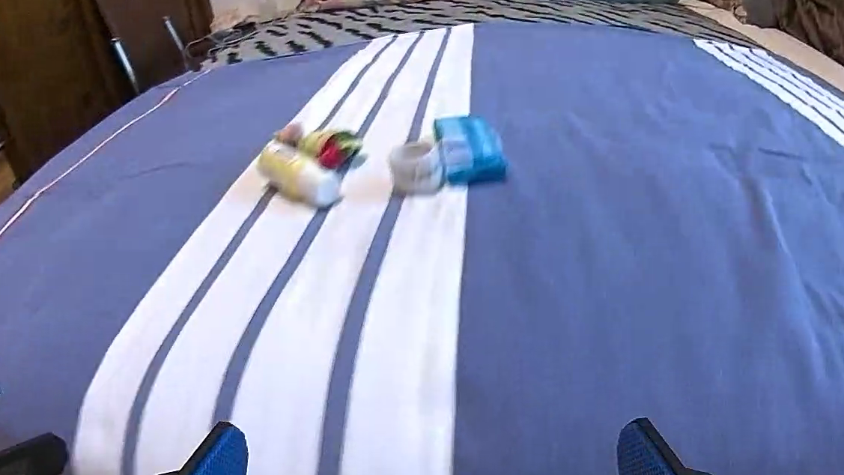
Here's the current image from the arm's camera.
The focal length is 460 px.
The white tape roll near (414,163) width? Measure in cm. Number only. 3.3
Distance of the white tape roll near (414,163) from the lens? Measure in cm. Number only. 28.8
